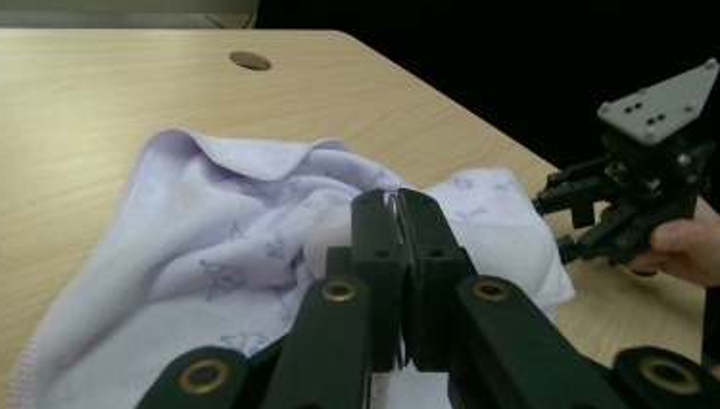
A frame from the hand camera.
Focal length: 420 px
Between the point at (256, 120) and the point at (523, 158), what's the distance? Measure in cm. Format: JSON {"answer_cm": 34.0}
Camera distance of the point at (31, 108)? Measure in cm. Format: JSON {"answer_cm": 29.8}
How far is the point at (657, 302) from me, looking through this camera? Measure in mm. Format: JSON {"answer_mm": 385}
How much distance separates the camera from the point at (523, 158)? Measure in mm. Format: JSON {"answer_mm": 536}
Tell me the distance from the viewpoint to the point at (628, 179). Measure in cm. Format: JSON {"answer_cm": 32.4}
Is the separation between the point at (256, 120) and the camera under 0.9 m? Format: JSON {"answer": true}
